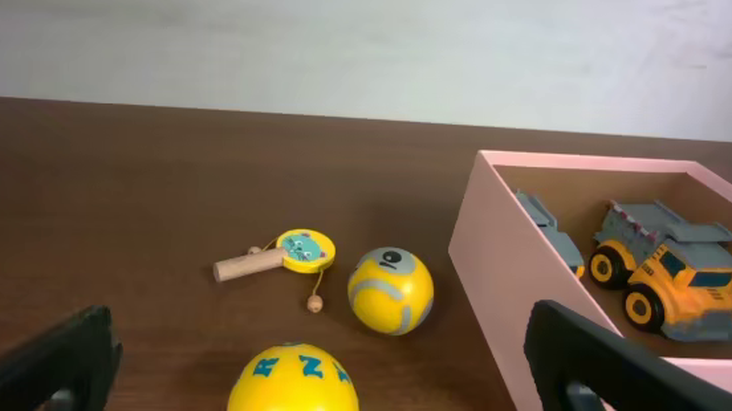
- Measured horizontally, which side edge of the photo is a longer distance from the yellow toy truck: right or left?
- left
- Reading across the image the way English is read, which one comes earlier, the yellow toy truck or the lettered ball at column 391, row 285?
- the lettered ball
